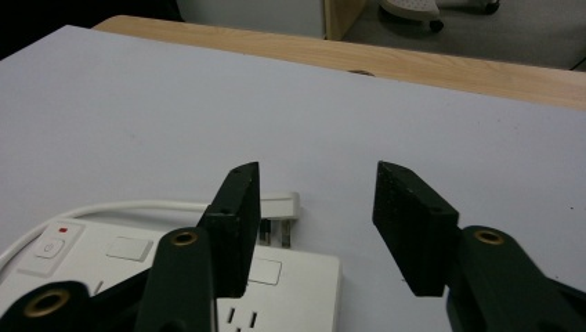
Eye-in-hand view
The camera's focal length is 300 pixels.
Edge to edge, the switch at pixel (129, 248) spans 0.6 inches.
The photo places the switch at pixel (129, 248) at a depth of 7.7 inches.
